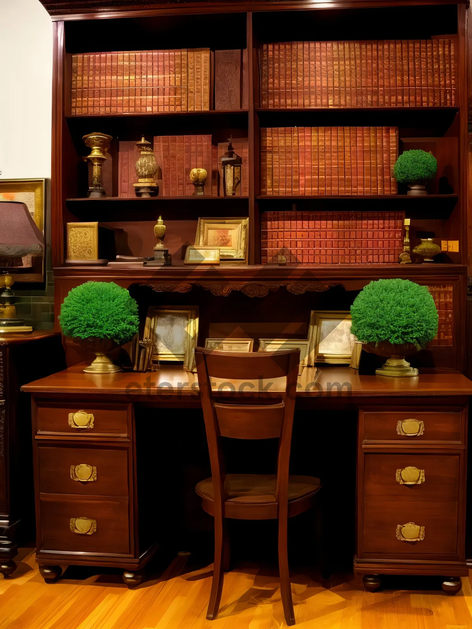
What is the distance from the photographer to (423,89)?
253 cm

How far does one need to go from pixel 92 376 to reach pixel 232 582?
1.01 metres

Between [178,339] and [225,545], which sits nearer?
[225,545]

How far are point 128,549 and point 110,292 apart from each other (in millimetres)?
1030

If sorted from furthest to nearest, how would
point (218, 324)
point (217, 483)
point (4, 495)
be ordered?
point (218, 324), point (4, 495), point (217, 483)

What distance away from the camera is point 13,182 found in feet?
9.52

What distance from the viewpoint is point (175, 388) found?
210cm

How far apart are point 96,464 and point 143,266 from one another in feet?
2.91

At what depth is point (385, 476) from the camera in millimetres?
2090

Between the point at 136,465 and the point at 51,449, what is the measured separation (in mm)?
337

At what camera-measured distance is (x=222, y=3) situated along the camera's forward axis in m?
2.49

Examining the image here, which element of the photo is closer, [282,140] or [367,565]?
[367,565]

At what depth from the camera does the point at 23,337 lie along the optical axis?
248cm

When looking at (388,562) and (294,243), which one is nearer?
(388,562)

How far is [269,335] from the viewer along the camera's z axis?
2.78 metres

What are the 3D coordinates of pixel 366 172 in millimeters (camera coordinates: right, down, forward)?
(598, -652, 2590)

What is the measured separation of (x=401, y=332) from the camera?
2.22m

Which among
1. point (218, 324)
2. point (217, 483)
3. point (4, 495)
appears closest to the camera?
point (217, 483)

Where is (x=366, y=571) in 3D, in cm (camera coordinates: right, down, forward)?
(49, 96, 211)

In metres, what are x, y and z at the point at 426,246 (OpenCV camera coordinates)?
(0.86, -0.31, 2.55)

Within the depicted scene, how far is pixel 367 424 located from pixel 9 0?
271 centimetres

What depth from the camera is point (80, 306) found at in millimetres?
2348

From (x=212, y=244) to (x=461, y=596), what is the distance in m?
1.79
